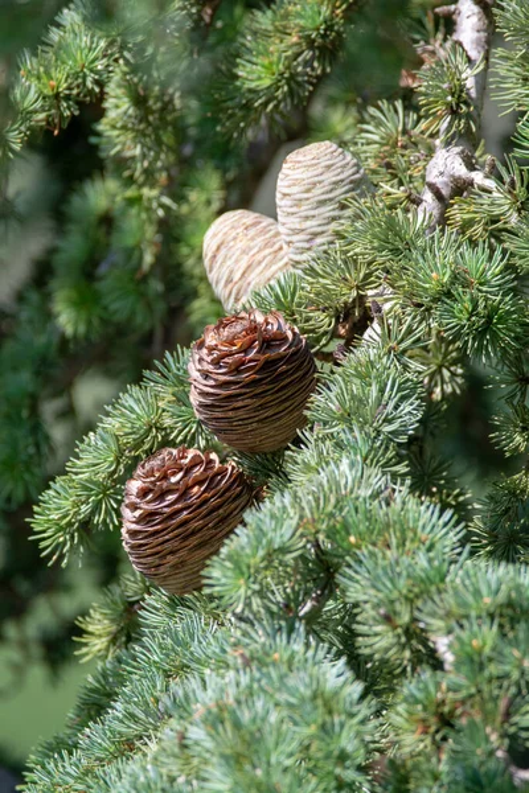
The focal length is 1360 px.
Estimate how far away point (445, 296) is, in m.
0.657
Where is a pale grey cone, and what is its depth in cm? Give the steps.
Pixel: (315, 196)
Edges: (291, 263), (335, 143)
Apparent size = √((335 − 291)² + (263 − 143)²) = 128 px
Real size ≈ 6.9 cm
Distance = focal length × real size ÷ apparent size = 1360 × 6.9 ÷ 128 = 73.3 cm
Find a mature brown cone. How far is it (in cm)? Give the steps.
Pixel: (180, 514)
Edges: (150, 578), (212, 452)
Apparent size = √((212 − 150)² + (578 − 452)²) = 140 px
Real size ≈ 6.9 cm
Distance = focal length × real size ÷ apparent size = 1360 × 6.9 ÷ 140 = 67.0 cm
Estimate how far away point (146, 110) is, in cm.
88.3
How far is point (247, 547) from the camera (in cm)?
56.3
